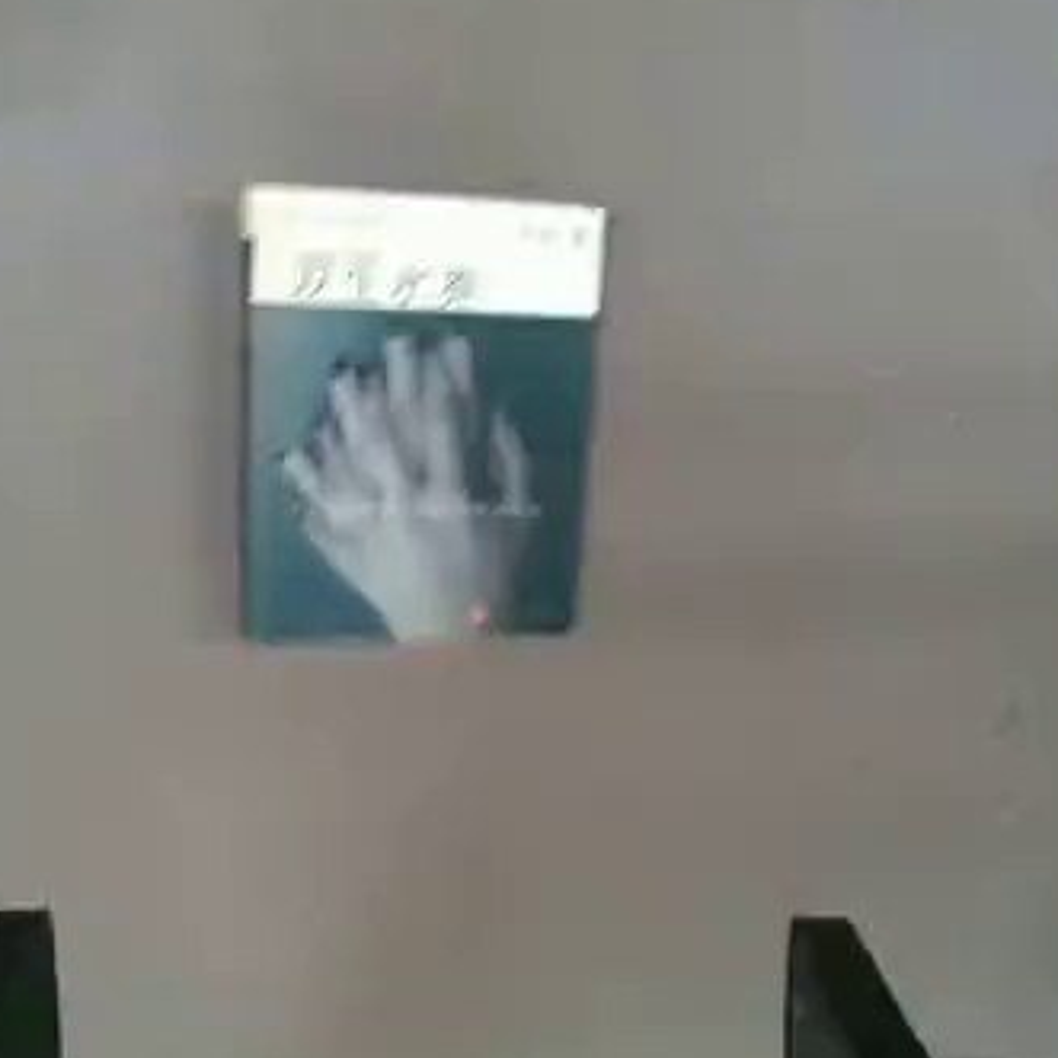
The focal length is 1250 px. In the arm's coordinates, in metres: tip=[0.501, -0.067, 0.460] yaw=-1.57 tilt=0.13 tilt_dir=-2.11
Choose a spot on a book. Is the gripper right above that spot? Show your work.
Book: at (420, 420)
Spot straight below the gripper: (385, 459)
Gap right in the image ≈ 0.016 m
Gap up in the image ≈ 0.018 m
Image right, in the arm's axes = (cos(yaw), sin(yaw)) = (cos(-1.57), sin(-1.57)) = (0.001, -1.000)
Image up, in the arm's axes = (-sin(yaw), cos(yaw)) = (1.000, 0.001)
Move = gap right × image right + gap up × image up = 0.016 × (0.001, -1.000) + 0.018 × (1.000, 0.001) = (0.018, -0.016) m
Target = tip + move = (0.501, -0.067) + (0.018, -0.016) = (0.519, -0.083) m
Length of the move = √(0.018² + (-0.016)²) = 0.024 m
Lined up (within 0.02 m)? 0.024 ≥ 0.02, so no
